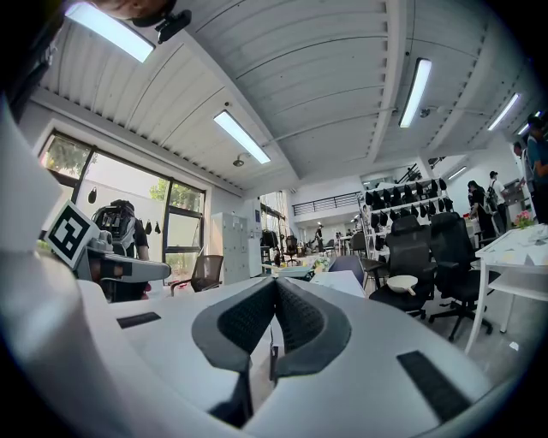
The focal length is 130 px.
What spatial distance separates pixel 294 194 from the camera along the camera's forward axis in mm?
5797

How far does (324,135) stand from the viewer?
2076 millimetres

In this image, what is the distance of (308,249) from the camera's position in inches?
221.64

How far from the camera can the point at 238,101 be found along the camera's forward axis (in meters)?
1.213

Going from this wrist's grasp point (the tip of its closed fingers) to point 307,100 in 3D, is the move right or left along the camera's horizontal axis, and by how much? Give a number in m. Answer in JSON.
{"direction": "right", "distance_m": 0.449}

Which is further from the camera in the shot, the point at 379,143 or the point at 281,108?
the point at 379,143

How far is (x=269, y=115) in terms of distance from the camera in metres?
1.622

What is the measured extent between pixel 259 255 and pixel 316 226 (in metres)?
3.235

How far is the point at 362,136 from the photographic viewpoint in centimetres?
202.6

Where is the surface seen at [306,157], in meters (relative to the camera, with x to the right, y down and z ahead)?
(0.708, -1.325, 2.740)

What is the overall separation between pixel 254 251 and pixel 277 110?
10.537 feet

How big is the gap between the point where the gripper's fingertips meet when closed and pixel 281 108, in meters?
2.125

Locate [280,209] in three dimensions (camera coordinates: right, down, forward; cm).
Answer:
(20.6, -30.8, 557.5)

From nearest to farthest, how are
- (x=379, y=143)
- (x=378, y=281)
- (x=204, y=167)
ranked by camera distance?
1. (x=378, y=281)
2. (x=379, y=143)
3. (x=204, y=167)

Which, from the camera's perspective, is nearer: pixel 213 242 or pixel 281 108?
pixel 281 108

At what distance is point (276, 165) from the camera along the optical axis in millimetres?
2948

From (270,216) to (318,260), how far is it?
4.422 meters

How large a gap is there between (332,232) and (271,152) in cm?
440.0

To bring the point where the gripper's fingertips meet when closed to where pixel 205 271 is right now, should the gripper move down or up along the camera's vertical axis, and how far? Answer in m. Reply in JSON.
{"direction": "down", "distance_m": 0.691}

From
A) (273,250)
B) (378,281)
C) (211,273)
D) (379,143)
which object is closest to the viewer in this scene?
(378,281)

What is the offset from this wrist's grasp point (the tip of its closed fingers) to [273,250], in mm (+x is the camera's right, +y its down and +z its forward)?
(-78, 1316, 4987)

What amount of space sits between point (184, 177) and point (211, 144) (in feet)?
3.415

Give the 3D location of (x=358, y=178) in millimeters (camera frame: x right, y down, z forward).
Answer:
(3513, -1614, 4844)

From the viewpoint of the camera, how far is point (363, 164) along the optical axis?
2.719 m

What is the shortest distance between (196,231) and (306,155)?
10.224 ft

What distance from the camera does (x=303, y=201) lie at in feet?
18.224

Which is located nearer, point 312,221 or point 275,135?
point 275,135
